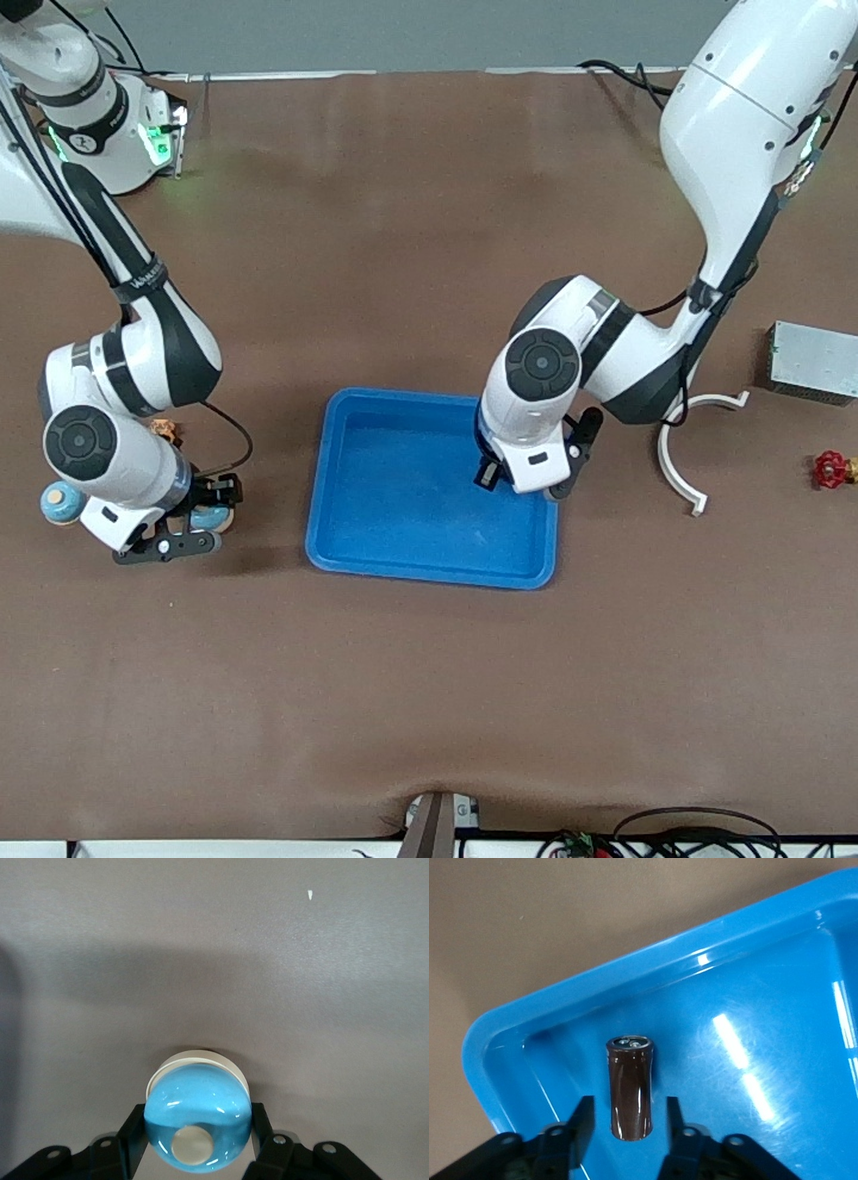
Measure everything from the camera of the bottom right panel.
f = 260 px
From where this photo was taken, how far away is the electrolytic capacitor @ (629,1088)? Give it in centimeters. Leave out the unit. 14.7
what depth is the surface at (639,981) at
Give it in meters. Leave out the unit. 0.143
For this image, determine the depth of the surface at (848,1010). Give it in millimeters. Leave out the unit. 163
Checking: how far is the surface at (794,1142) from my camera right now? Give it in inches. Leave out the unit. 7.3
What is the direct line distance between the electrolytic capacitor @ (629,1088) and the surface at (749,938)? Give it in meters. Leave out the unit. 0.104
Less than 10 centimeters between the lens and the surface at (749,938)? no
